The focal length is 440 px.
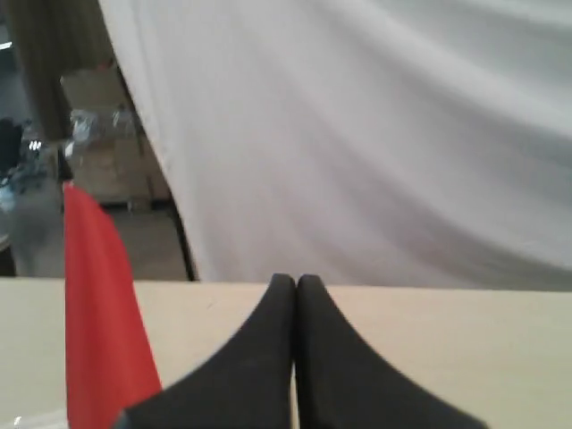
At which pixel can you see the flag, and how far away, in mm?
(96, 303), 289 mm

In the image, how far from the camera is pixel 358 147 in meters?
1.138

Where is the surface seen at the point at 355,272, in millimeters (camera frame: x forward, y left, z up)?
(1225, -196, -211)

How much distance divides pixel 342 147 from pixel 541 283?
572 millimetres

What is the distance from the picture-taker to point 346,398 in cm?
6.2

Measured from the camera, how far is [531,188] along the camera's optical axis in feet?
3.345

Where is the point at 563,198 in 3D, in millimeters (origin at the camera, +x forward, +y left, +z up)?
(1002, -628, -6)

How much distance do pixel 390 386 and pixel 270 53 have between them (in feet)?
3.745

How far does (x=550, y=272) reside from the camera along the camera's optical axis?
3.402 ft

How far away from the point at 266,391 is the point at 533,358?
0.526 meters

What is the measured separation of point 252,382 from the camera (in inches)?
2.61

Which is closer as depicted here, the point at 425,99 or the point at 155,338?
the point at 155,338

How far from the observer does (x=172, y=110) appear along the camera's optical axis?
1320 mm

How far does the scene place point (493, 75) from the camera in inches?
38.88

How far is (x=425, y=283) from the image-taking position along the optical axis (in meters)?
1.151

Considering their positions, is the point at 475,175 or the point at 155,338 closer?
the point at 155,338

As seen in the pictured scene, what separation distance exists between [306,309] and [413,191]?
1066 millimetres

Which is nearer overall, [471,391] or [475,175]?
[471,391]
